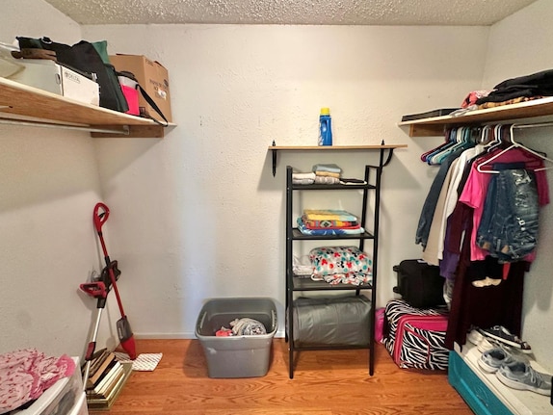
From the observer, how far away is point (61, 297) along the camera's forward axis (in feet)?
4.68

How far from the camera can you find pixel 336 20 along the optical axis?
161 centimetres

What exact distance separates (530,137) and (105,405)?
9.10ft

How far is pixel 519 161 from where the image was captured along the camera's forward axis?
52.9 inches

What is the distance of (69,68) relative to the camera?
2.93ft

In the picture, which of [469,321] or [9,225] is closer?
[9,225]

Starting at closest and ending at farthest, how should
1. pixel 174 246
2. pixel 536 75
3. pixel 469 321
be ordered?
pixel 536 75 → pixel 469 321 → pixel 174 246

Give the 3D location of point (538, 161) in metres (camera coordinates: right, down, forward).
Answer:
(1.30, -0.23, 1.35)

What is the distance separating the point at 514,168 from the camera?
4.40ft

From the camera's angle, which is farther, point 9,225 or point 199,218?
point 199,218

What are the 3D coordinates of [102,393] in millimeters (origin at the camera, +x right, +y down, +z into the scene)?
(-982, 1042, 1499)

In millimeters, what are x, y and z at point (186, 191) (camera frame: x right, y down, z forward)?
(-637, -119, 1835)

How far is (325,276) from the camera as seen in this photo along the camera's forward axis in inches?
68.9

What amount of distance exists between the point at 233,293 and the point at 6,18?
77.4 inches

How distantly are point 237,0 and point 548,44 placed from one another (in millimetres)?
1635

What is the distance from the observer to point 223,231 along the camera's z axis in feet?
6.28

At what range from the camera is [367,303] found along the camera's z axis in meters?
1.83

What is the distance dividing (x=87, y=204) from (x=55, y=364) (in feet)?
3.10

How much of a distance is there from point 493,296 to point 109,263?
2.33m

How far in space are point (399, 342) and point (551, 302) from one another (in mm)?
816

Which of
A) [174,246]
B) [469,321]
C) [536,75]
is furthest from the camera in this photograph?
[174,246]

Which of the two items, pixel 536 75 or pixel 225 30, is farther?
pixel 225 30

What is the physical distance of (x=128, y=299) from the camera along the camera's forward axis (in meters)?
2.00
